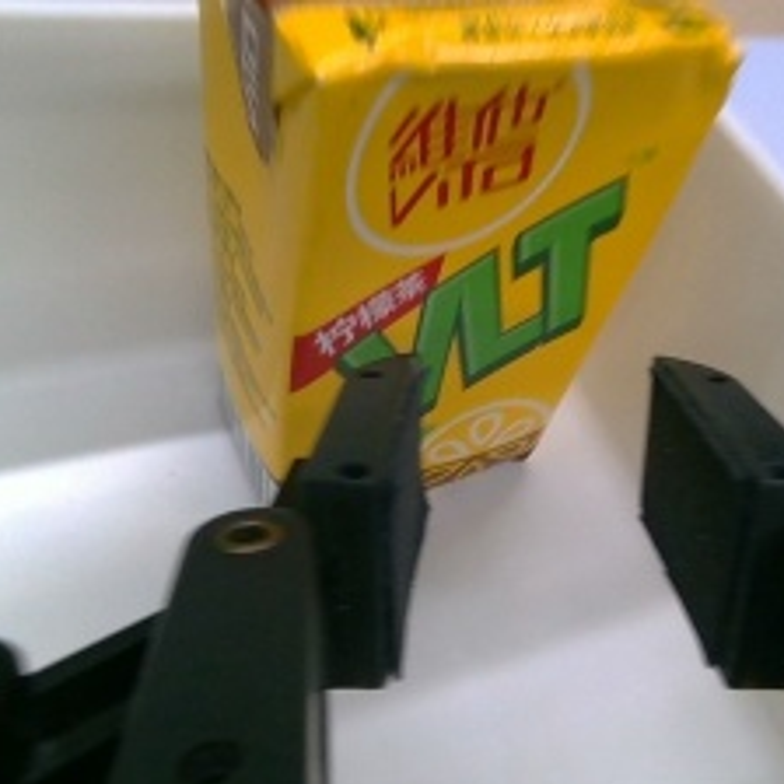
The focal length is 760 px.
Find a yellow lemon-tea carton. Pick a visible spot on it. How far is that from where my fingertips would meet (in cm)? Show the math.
Where the fingertips would meet: at (554, 433), depth ≈ 11.2 cm
Yellow lemon-tea carton: at (453, 141), depth ≈ 9.3 cm
Forward = object depth − fingertip depth = 9.3 − 11.2 = -1.9 cm
Right of the fingertips ≈ -1.4 cm
Down from the fingertips ≈ -3.6 cm
Straight-line distance = √(forward² + right² + down²) = √((-1.9)² + (-1.4)² + (-3.6)²) = 4.3 cm
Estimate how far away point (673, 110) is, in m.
0.105
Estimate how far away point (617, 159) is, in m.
0.108
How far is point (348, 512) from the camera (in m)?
0.076
